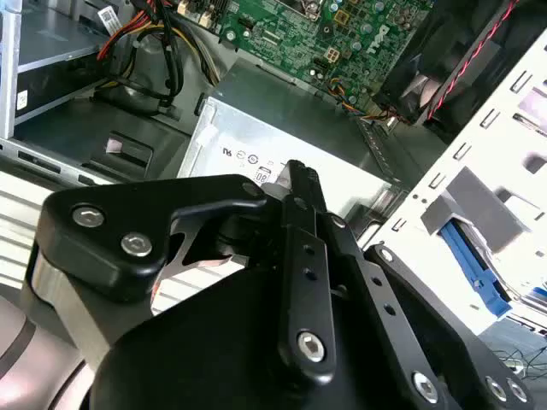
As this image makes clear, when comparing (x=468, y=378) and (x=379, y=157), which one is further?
(x=379, y=157)

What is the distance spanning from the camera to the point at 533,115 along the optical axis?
344 millimetres

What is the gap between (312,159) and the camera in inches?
8.56

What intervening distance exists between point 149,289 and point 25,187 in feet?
0.667

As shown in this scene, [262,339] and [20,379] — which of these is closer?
[262,339]

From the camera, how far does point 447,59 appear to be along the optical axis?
0.677 feet

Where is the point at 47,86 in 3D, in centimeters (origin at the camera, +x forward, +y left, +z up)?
(23.8, 16.0, 8.3)

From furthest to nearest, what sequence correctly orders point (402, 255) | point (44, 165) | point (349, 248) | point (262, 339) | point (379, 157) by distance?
point (402, 255)
point (379, 157)
point (44, 165)
point (349, 248)
point (262, 339)

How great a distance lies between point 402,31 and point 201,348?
325mm

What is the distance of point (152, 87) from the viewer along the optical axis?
345mm

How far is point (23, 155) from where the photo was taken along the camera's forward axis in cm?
21.4

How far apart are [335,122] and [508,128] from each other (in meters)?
0.204

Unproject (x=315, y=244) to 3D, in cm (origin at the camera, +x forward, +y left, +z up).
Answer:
(9.6, -1.2, -1.2)

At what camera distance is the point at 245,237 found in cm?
11.3

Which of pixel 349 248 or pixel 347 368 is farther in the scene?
pixel 349 248

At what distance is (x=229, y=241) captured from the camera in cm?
11.3

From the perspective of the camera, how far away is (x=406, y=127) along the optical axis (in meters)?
0.283

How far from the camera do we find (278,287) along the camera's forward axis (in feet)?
0.259

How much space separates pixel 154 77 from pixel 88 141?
0.107 metres

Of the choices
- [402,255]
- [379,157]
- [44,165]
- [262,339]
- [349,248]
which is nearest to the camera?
[262,339]

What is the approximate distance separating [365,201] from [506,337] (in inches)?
80.29

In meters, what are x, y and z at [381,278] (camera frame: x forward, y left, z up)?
(0.095, -0.031, -0.021)
